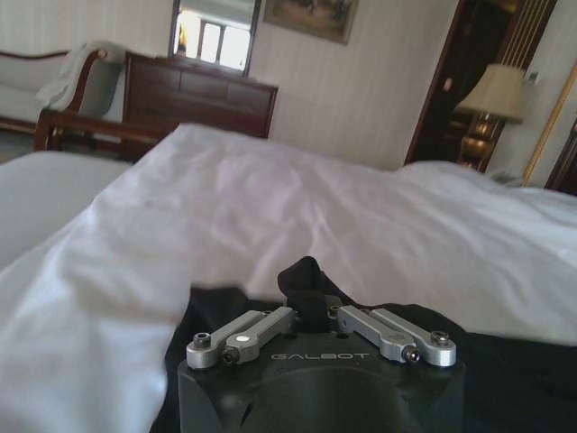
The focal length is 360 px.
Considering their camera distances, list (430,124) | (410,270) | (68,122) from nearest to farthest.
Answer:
(410,270), (68,122), (430,124)

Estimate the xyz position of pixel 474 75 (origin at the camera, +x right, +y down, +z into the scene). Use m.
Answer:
(1.771, -1.402, 3.393)

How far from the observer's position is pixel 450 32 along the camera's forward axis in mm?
3328

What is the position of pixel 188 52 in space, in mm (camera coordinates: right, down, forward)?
(-876, -1459, 3064)

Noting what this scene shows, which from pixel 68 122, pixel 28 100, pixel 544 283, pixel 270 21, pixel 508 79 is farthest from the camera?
pixel 270 21

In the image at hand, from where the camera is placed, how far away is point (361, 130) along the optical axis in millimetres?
3618

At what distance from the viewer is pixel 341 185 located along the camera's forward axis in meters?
1.05

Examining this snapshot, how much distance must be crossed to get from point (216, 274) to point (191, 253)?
0.05 m

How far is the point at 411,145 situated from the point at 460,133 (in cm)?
47.8

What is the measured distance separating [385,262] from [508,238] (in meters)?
0.49

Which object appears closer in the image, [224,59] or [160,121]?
[160,121]

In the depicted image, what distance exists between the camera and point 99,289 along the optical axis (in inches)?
13.81

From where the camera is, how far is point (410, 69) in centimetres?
348.0

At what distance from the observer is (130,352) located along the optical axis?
0.29 metres

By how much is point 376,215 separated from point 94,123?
1.18 meters

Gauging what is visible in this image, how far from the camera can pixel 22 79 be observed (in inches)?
110.95

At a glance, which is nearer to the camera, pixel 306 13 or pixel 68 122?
pixel 68 122

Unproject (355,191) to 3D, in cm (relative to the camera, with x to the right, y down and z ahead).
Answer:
(18.6, -8.4, 101.2)

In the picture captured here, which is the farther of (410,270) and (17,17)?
(17,17)

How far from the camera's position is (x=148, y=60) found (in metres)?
2.66

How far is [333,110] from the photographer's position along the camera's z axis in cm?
349.8

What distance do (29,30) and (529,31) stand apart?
3777 mm

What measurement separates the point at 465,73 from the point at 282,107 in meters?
1.79
